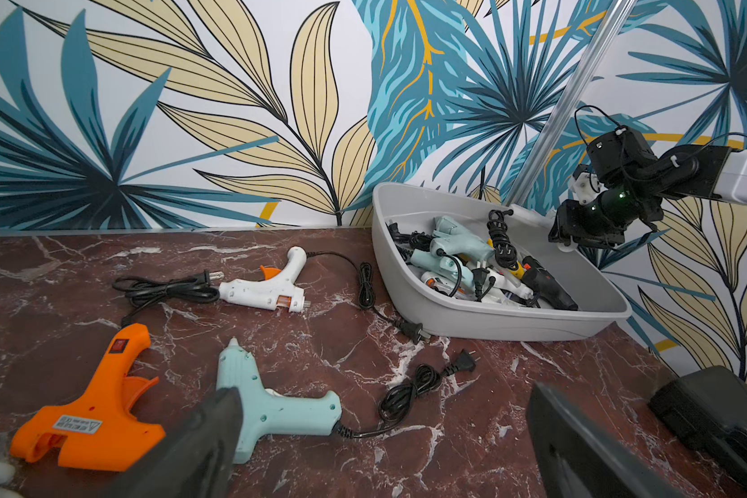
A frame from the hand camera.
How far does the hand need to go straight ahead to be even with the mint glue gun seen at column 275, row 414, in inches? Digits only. 4.4
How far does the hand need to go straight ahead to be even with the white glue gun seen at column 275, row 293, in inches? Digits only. 9.9
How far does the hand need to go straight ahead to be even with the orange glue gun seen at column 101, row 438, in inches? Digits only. 2.9
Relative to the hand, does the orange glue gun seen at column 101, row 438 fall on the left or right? left
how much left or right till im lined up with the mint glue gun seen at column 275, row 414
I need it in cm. 10.0 left
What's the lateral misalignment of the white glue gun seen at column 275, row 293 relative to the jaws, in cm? 14.1 left
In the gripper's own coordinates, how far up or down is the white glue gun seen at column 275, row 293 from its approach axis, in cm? 16.0 down
